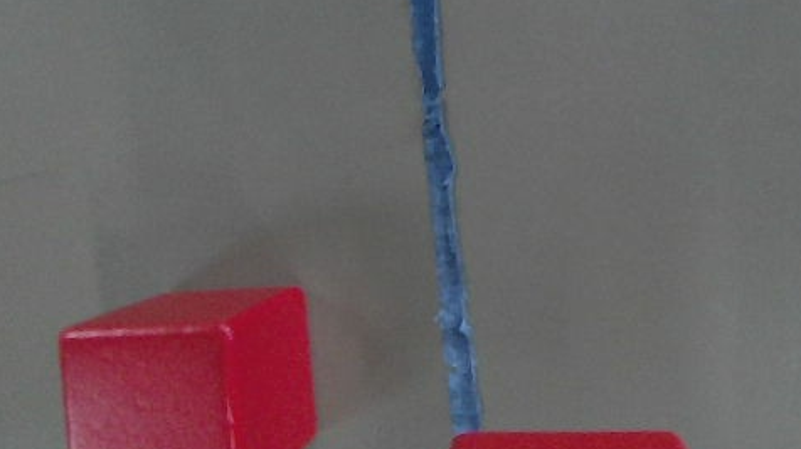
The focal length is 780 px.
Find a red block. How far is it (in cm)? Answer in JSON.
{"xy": [187, 385], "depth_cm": 20.0}
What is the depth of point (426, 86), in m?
0.239
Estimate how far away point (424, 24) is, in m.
0.238
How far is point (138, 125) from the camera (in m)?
0.254
